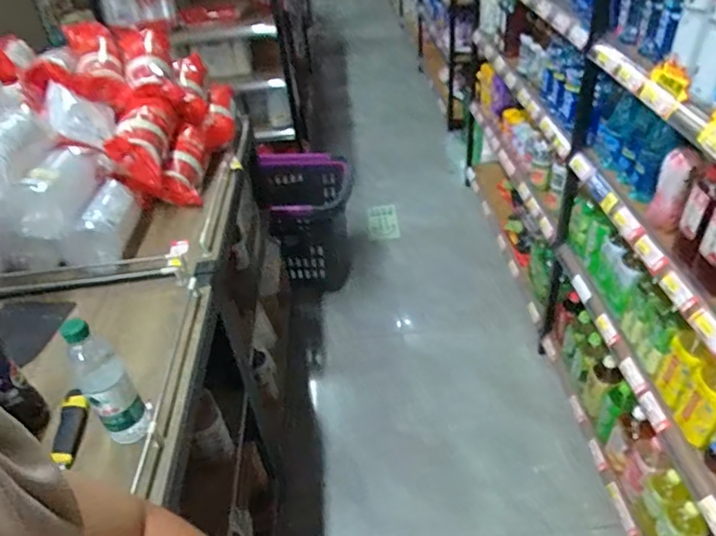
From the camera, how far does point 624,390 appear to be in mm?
1477

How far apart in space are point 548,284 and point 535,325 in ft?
0.614

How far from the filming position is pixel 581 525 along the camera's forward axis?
1.568 metres

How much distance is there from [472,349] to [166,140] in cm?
134.7

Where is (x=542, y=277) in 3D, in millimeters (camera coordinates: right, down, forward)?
(661, 36, 1992)

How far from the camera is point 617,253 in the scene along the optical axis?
1.378 metres

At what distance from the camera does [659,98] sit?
1.069 metres

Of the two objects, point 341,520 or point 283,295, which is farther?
point 283,295

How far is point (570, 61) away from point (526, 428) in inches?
44.75

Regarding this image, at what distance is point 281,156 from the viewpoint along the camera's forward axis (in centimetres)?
222.5

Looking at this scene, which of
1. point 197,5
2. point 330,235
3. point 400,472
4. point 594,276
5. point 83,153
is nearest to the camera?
point 83,153

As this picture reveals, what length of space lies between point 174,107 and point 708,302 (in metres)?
1.207

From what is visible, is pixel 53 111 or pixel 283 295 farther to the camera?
pixel 283 295

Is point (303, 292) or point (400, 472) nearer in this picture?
point (400, 472)

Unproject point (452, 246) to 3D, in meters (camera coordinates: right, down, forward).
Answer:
(0.435, -0.100, 2.551)

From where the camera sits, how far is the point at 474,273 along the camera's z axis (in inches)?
93.21

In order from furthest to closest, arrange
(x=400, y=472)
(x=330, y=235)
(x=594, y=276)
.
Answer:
(x=330, y=235) → (x=400, y=472) → (x=594, y=276)

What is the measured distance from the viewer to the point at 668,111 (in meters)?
1.047

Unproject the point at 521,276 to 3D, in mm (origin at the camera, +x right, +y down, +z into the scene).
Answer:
(650, 34, 2206)

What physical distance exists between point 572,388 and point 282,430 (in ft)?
2.956

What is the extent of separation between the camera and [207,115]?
1399 mm

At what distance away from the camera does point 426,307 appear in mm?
2326

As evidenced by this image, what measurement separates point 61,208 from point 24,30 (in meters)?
0.673
